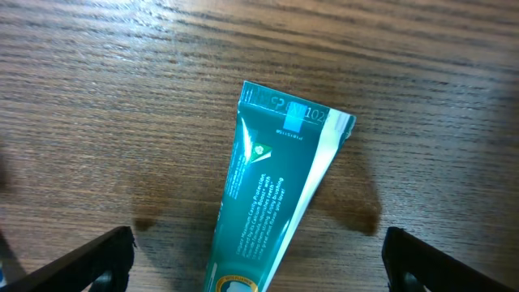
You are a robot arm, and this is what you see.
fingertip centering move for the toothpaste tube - right by 0.2 inches, then up by 0.9 inches
